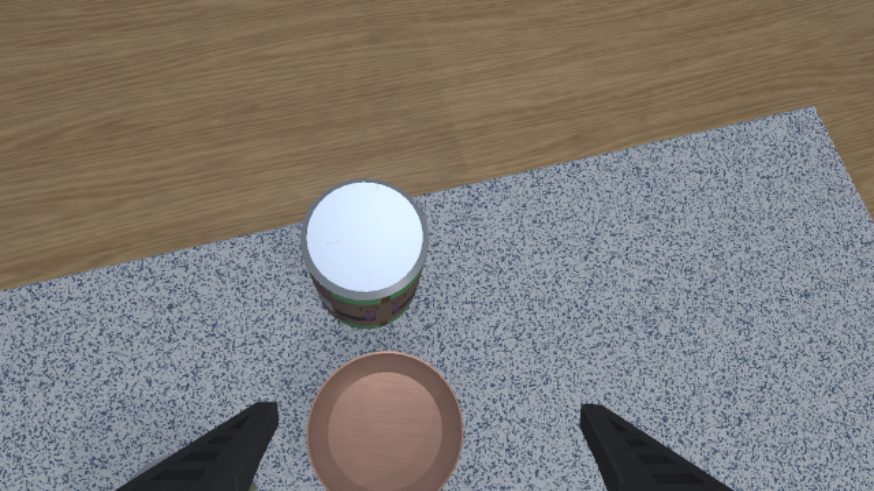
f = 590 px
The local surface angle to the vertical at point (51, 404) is 90 degrees.
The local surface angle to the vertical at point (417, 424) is 90 degrees.
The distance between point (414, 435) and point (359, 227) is 16 cm.
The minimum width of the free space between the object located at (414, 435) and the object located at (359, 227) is 2 cm.
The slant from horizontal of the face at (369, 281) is 0 degrees.
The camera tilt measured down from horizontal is 72 degrees.
